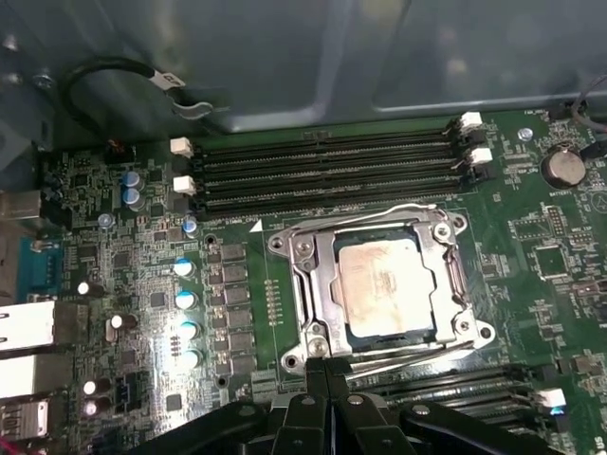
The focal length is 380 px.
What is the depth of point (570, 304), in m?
0.19
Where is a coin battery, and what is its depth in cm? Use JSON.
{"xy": [561, 168], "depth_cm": 20.0}
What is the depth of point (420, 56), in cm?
16.4
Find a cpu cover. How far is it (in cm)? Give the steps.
Location: (322, 284)
Edge pixels: (364, 215), (390, 368)
Apparent size = √((390 - 364)² + (368 - 215)²) = 155 px
Real size ≈ 7.4 cm
Distance = focal length · real size / apparent size = 380 · 7.4 / 155 = 18.1 cm
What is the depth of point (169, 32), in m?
0.14
